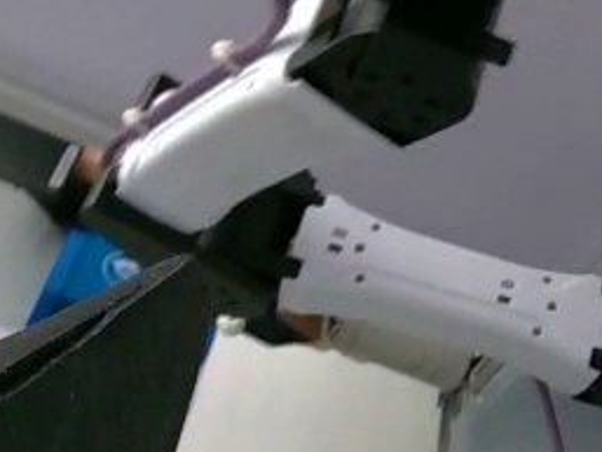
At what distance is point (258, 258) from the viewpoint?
0.542 m

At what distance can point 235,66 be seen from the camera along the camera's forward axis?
0.421 meters

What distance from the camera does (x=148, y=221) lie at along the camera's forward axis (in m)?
0.520

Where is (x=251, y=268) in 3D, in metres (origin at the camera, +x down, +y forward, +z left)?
(0.023, 0.542, 0.026)

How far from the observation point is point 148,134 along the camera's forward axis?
0.492m

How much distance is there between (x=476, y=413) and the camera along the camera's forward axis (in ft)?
3.581

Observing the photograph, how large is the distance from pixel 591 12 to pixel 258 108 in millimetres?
438

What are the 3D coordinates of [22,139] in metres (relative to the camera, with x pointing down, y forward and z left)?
(-0.090, 1.006, 0.276)

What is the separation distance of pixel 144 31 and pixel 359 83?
584mm

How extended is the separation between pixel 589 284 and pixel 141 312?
47.1 centimetres

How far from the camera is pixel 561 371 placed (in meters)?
0.548

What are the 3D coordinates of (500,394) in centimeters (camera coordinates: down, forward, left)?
(19.4, 104.7, -22.7)

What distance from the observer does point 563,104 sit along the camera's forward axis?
2.635 ft

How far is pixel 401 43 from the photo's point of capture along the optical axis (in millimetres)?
312

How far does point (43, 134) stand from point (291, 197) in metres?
0.512

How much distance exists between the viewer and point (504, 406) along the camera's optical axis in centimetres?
102.0

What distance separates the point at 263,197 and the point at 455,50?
25.3 centimetres

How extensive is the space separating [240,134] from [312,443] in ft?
7.715
